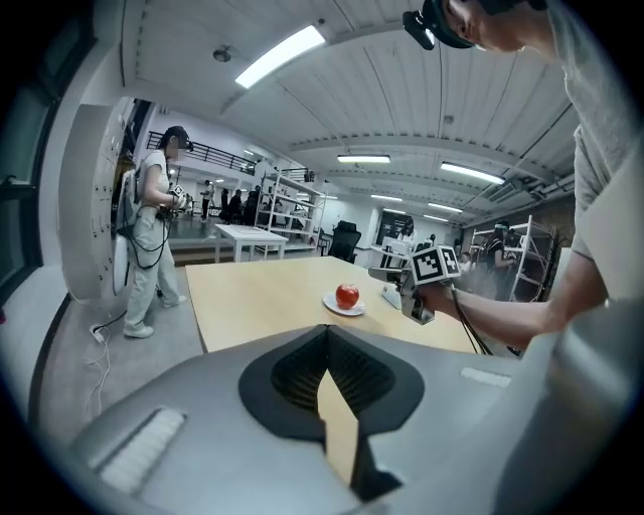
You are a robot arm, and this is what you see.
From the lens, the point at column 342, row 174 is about 181.9 in away.
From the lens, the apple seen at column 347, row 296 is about 18.2 in away.
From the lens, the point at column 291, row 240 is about 178.6 in away.
